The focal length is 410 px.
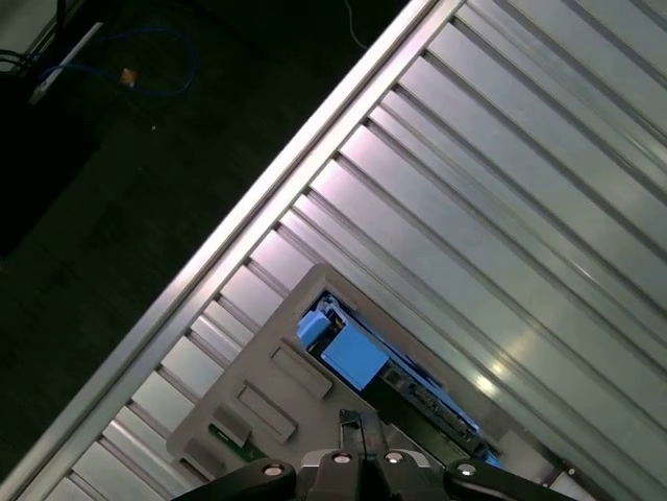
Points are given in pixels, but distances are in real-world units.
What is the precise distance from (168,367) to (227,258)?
107 mm

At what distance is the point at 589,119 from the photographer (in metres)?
0.36

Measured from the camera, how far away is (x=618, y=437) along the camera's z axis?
357 mm

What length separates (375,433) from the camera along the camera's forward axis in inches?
5.42

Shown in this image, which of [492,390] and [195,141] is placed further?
[195,141]

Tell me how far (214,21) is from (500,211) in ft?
3.58

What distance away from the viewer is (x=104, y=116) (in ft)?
3.69

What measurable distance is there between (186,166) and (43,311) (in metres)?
0.56

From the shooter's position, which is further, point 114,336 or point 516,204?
point 114,336

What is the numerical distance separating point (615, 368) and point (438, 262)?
18.2cm

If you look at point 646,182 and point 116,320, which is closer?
point 646,182

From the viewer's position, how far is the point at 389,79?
35.7 centimetres

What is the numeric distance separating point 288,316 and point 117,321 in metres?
0.96

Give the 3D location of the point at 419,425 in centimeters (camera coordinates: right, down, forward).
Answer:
(4.2, 8.3, 20.1)

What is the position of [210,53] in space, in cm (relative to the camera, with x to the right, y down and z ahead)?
(-34.3, -55.7, 113.1)

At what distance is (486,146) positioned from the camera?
0.36m

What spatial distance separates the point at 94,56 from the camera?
3.691 ft

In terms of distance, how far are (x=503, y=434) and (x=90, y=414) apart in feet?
1.17

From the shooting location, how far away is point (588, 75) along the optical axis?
1.170 ft

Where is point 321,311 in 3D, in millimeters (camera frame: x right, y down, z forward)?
(-6, 28, 206)

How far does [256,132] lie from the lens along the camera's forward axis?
3.685 ft
